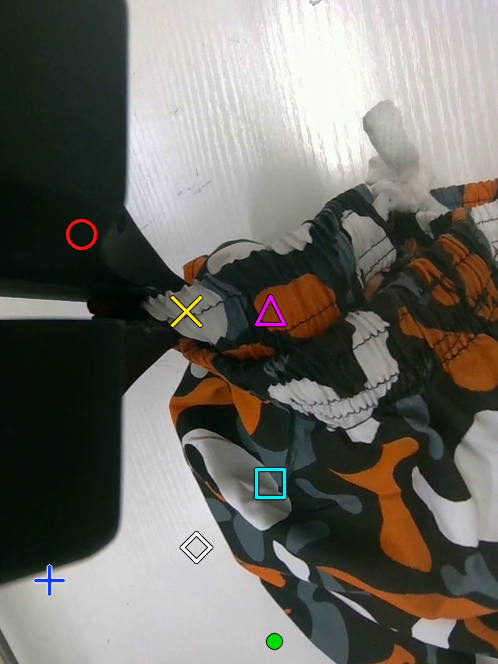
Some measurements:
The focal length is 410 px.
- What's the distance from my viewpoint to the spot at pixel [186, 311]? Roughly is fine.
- around 111 millimetres
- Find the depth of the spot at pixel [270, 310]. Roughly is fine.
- around 108 millimetres
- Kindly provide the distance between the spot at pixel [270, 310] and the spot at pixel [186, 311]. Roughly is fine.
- around 23 millimetres
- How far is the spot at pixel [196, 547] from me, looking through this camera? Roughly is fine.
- around 293 millimetres
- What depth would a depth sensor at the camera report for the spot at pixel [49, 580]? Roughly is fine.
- around 351 millimetres
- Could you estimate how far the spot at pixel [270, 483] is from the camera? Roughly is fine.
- around 164 millimetres
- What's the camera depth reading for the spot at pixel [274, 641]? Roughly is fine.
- around 301 millimetres
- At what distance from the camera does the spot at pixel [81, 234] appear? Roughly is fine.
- around 44 millimetres
